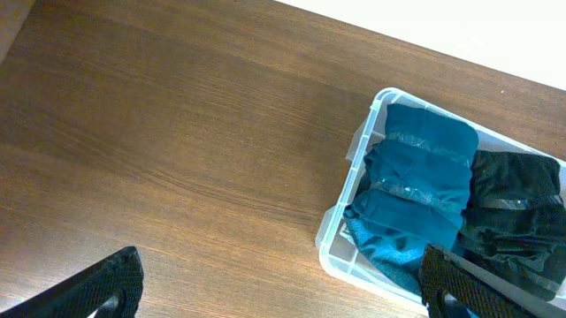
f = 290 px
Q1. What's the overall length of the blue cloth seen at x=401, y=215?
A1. 24.2cm

